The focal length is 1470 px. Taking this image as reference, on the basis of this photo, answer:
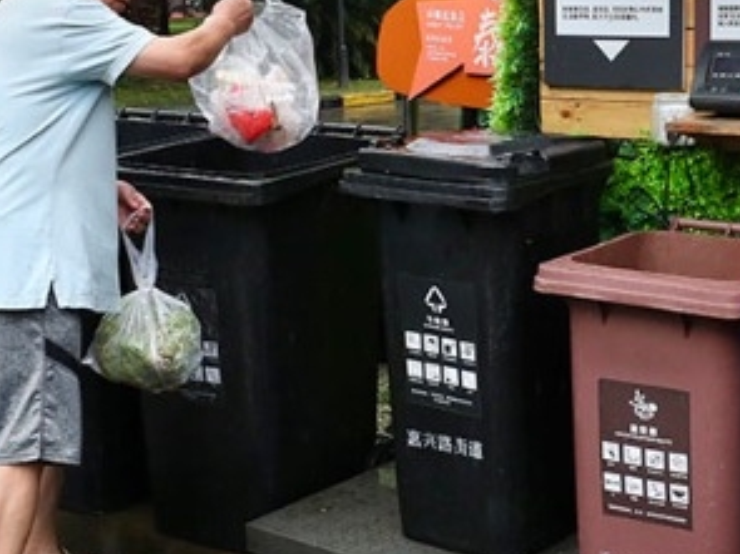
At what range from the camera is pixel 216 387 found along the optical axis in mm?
4491

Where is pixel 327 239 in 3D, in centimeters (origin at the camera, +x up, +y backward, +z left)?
(11, -449, 13)

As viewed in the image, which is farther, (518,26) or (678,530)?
(518,26)

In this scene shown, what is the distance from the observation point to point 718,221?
4220 mm

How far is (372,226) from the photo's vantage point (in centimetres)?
465

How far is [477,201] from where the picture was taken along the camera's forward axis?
377 cm

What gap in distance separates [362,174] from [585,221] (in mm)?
656

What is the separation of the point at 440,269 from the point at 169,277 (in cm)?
96

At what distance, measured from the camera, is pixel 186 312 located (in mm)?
4057

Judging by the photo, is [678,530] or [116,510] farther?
[116,510]

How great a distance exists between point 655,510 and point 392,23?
3414 mm

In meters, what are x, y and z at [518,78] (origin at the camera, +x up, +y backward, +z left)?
(0.66, -4.87, -0.49)

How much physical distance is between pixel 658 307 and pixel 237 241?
1.39 meters

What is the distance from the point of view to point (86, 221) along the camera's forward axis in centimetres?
377

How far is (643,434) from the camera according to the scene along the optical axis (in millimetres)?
3575

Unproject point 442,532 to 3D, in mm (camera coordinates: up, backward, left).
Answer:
(-711, -4107, -204)

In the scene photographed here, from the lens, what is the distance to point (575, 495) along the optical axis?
13.4 ft

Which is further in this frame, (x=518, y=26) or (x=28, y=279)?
(x=518, y=26)

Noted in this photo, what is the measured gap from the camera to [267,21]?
13.8 feet

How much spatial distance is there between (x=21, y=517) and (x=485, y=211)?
1397 mm

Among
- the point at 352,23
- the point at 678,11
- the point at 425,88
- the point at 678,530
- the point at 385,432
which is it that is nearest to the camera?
the point at 678,530

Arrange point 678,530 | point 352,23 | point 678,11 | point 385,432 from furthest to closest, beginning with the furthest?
1. point 352,23
2. point 385,432
3. point 678,11
4. point 678,530

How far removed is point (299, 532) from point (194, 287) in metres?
0.79
